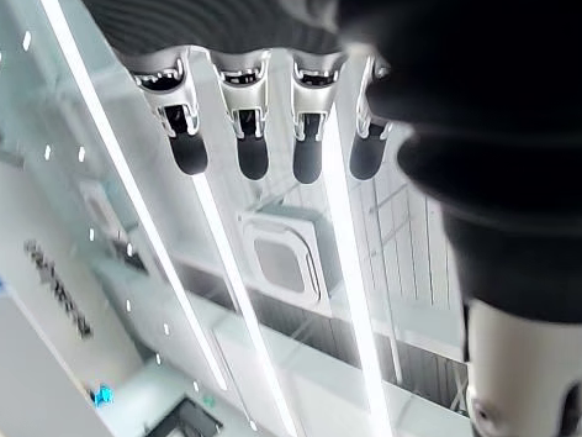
**Need depth of the point at (139,36) from the camera. Answer in millimeters. Answer in a sentence.**
The camera is 68 mm from the point at (139,36).

**How far off is the point at (337,20) from whoever took this picture, in millimeters? Answer in a sentence.**
The depth is 55 mm.

**Depth reading at the point at (152,4), in millimeters? Tell me briefly.**
Estimated at 60 mm.

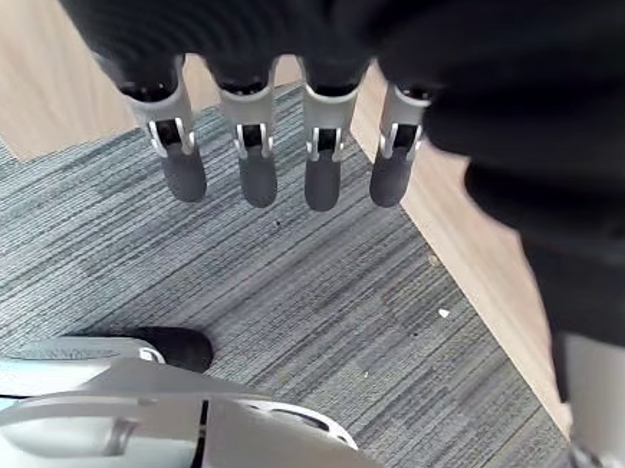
**Need depth of the point at (65,92) from the camera. Answer in millimeters. Answer in a sentence.**
The camera is 446 mm from the point at (65,92).

**How far off is the point at (230,371) from whoever took this picture, in millimeters? Answer in a sentence.**
The depth is 574 mm.

**Depth reading at the point at (184,451), in millimeters? Tell me briefly.**
Estimated at 73 mm.

